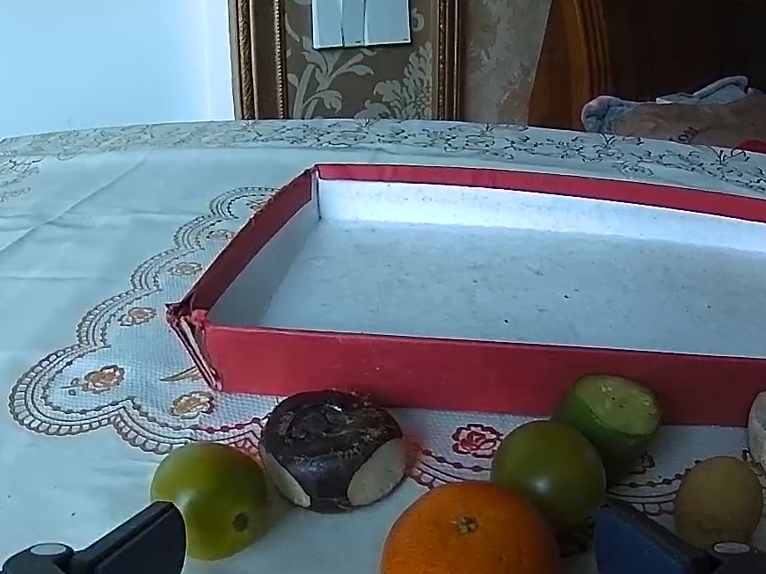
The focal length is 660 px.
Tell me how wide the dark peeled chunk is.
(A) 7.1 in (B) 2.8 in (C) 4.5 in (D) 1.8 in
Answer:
D
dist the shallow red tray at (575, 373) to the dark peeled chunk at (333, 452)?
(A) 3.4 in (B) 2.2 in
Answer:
A
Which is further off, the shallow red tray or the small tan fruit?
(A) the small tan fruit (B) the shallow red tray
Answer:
B
